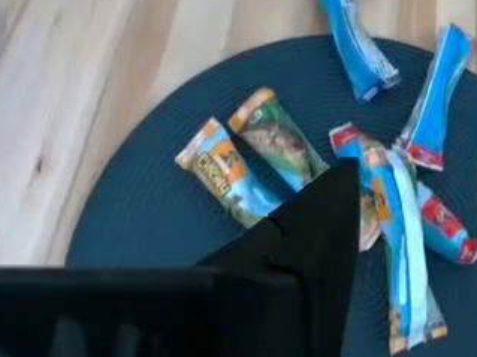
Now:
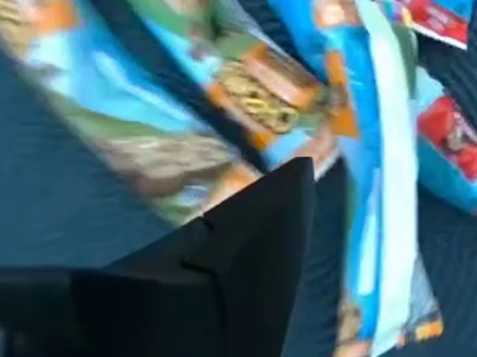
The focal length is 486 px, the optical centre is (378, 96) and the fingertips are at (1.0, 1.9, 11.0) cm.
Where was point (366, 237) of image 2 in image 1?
[400, 271]
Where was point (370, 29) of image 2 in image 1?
[392, 164]
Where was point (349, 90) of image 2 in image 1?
[385, 196]
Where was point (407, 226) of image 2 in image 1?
[421, 264]
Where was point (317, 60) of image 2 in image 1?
[367, 183]
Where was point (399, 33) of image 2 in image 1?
[407, 165]
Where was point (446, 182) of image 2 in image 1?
[438, 242]
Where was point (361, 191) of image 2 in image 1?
[394, 249]
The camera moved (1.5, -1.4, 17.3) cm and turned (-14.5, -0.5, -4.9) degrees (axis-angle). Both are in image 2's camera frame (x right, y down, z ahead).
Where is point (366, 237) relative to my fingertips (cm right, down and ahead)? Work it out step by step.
Same point in image 1: (400, 271)
Lens distortion: small
With the camera's turn undone = (400, 271) rotated by (14.5, 0.5, 4.9) degrees = (394, 143)
Disparity in y = 143 - 237 = -94 px
Pixels from centre = 143 - 96 = 47 px
Depth = (focal length * move down - pixels from centre * move ahead) / disparity = (486 * (-1.4) - 47 * 17.3) / (-94) = (-680.4 - 813.1) / (-94) = -1493.5 / (-94) = 15.9 cm
Right of the camera = (x - centre x) * depth / focal length = (366 - 378) * 15.9 / 486 = -0.4 cm
Down from the camera = (y - centre y) * depth / focal length = (237 - 96) * 15.9 / 486 = 4.6 cm
Offset = (right, down, depth) - fingertips = (-0.4, 4.6, 15.9) - (1.0, 1.9, 11.0) = (-1.4, 2.7, 4.9) cm
Would the fingertips close on that exact spot? no
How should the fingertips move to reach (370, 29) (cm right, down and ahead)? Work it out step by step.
Same point in image 1: (392, 164)
Lens distortion: small
With the camera's turn undone = (392, 164) rotated by (14.5, 0.5, 4.9) degrees = (396, 42)
Disparity in x = 396 - 370 = 26 px
Pixels from centre = 396 - 378 = 18 px
Depth = (focal length * move right - pixels from centre * move ahead) / disparity = (486 * 1.5 - 18 * 17.3) / 26 = (729 - 311.4) / 26 = 417.6 / 26 = 16.1 cm
Right of the camera = (x - centre x) * depth / focal length = (370 - 378) * 16.1 / 486 = -0.3 cm
Down from the camera = (y - centre y) * depth / focal length = (29 - 96) * 16.1 / 486 = -2.2 cm
Offset = (right, down, depth) - fingertips = (-0.3, -2.2, 16.1) - (1.0, 1.9, 11.0) = (-1.3, -4.1, 5.1) cm
Would the fingertips close on that exact spot? no
